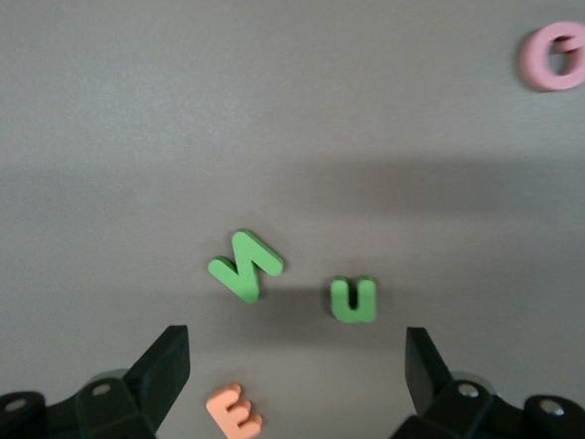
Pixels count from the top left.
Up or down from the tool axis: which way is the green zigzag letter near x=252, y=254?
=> up
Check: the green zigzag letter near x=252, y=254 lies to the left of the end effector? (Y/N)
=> Y
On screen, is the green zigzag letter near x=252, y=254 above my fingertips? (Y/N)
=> Y
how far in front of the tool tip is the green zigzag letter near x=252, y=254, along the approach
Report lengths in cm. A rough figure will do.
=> 4 centimetres
